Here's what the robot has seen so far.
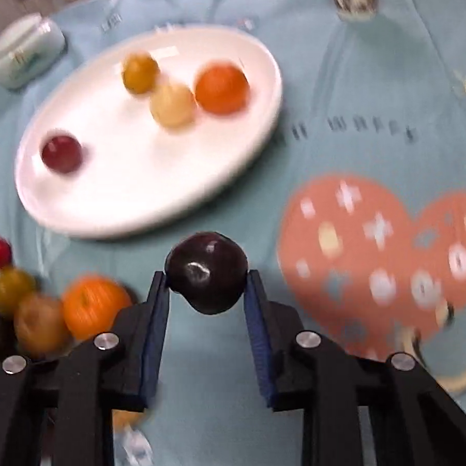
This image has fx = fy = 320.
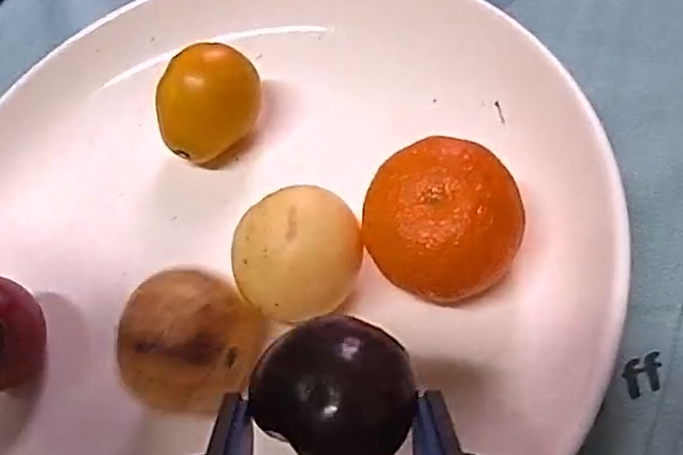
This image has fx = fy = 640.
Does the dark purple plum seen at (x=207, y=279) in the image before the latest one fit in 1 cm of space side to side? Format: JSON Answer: {"result": false}
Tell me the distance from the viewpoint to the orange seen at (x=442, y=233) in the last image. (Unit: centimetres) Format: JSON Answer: {"result_cm": 16.1}
